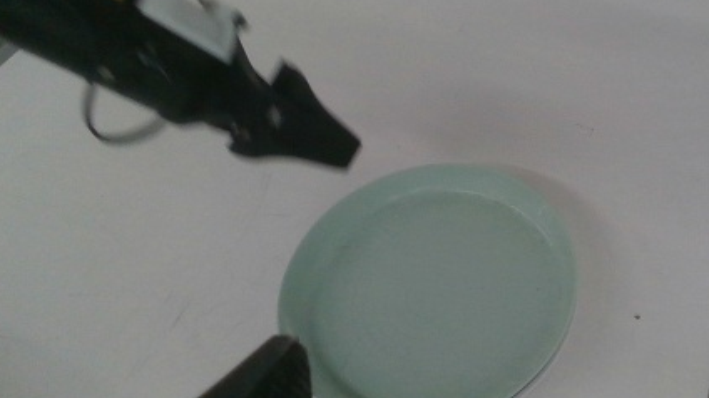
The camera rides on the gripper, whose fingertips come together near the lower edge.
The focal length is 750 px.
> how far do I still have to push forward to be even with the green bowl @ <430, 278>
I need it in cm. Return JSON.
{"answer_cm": 33.4}
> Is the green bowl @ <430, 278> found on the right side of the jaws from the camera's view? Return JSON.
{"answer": false}
